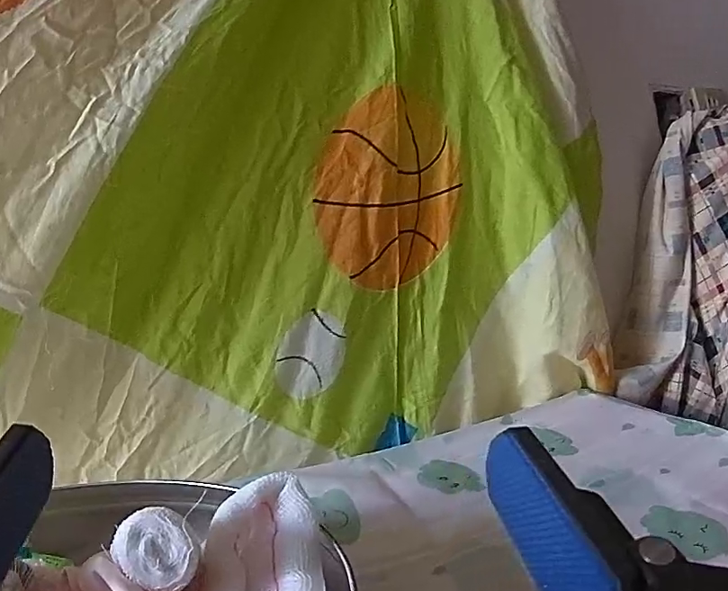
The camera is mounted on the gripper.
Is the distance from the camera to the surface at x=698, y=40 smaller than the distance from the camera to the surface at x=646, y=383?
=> Nope
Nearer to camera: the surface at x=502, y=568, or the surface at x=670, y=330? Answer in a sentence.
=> The surface at x=502, y=568 is the nearer one.
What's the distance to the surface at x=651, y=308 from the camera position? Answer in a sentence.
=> Its depth is about 53.1 centimeters.
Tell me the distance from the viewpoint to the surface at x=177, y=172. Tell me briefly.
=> Estimated at 38.5 centimeters.
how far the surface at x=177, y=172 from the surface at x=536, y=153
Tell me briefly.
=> Estimated: 30.1 centimeters.
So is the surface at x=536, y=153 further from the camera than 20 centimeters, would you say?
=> Yep
